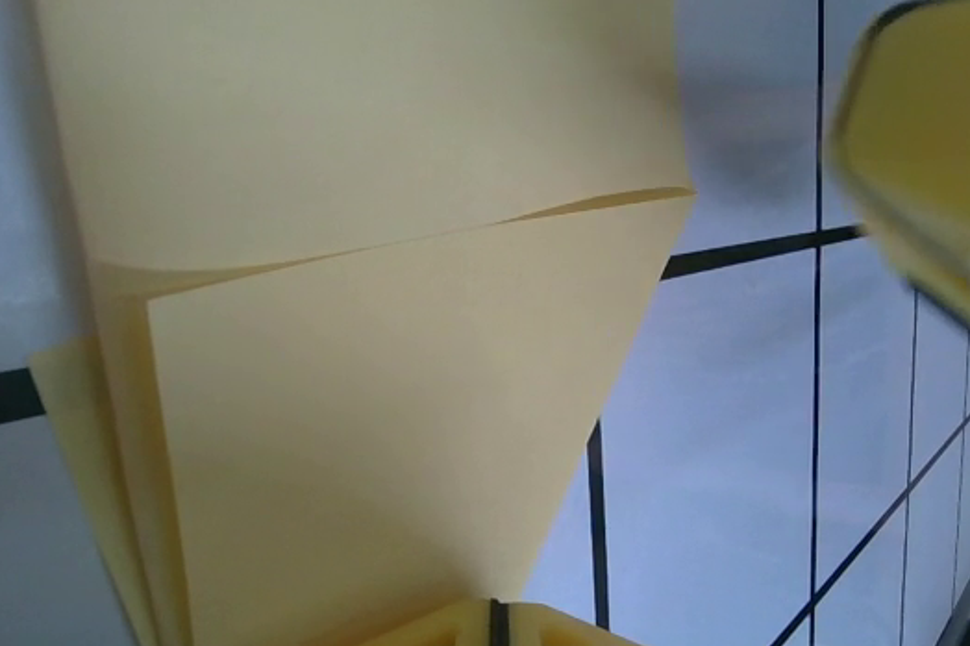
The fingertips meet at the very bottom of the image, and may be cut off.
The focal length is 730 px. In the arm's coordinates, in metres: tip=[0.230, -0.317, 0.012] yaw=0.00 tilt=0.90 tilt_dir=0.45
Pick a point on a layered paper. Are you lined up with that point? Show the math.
Layered paper: pixel (382, 330)
Where the gripper would land if it went straight down: (461, 621)
Gap right in the picture ≈ -0.013 m
Gap up in the picture ≈ 0.039 m
Picture right, in the arm's axes = (cos(yaw), sin(yaw)) = (cos(0.00), sin(0.00)) = (1.000, 0.000)
Picture up, in the arm's axes = (-sin(yaw), cos(yaw)) = (0.000, 1.000)
Move = gap right * picture right + gap up * picture up = -0.013 * (1.000, 0.000) + 0.039 * (0.000, 1.000) = (-0.013, 0.039) m
Goal = tip + move = (0.230, -0.317) + (-0.013, 0.039) = (0.217, -0.278) m
Length of the move = sqrt((-0.013)^2 + 0.039^2) = 0.041 m
Lined up (within 0.02 m)? 0.041 >= 0.02, so no
